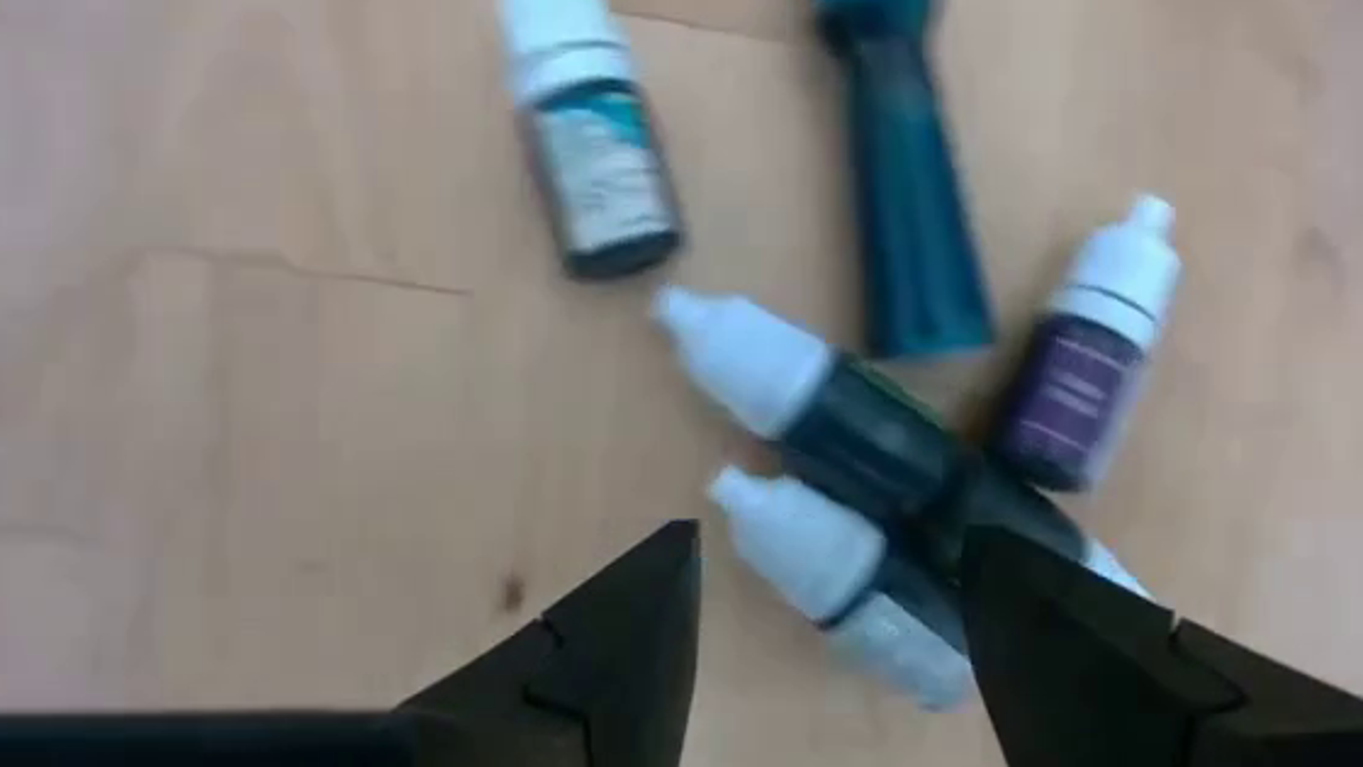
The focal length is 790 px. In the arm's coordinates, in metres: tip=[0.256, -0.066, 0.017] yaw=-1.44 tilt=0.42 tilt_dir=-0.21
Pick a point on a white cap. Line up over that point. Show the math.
White cap: at (755, 361)
Spot straight below the gripper: (827, 551)
Gap right in the picture ≈ -0.011 m
Gap up in the picture ≈ 0.027 m
Picture right, in the arm's axes = (cos(yaw), sin(yaw)) = (cos(-1.44), sin(-1.44)) = (0.130, -0.991)
Picture up, in the arm's axes = (-sin(yaw), cos(yaw)) = (0.991, 0.130)
Move = gap right * picture right + gap up * picture up = -0.011 * (0.130, -0.991) + 0.027 * (0.991, 0.130) = (0.025, 0.014) m
New position = tip + move = (0.256, -0.066) + (0.025, 0.014) = (0.281, -0.052) m
Distance to move = sqrt(0.025^2 + 0.014^2) = 0.029 m
Lined up before moving (within 0.02 m)? 0.029 >= 0.02, so no
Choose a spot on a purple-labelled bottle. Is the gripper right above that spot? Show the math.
Purple-labelled bottle: at (1057, 427)
Spot straight below the gripper: (827, 551)
Gap right in the picture ≈ 0.034 m
Gap up in the picture ≈ 0.018 m
Picture right, in the arm's axes = (cos(yaw), sin(yaw)) = (cos(-1.44), sin(-1.44)) = (0.130, -0.991)
Picture up, in the arm's axes = (-sin(yaw), cos(yaw)) = (0.991, 0.130)
Move = gap right * picture right + gap up * picture up = 0.034 * (0.130, -0.991) + 0.018 * (0.991, 0.130) = (0.022, -0.031) m
New position = tip + move = (0.256, -0.066) + (0.022, -0.031) = (0.278, -0.097) m
Distance to move = sqrt(0.022^2 + (-0.031)^2) = 0.038 m
Lined up (within 0.02 m)? 0.038 >= 0.02, so no
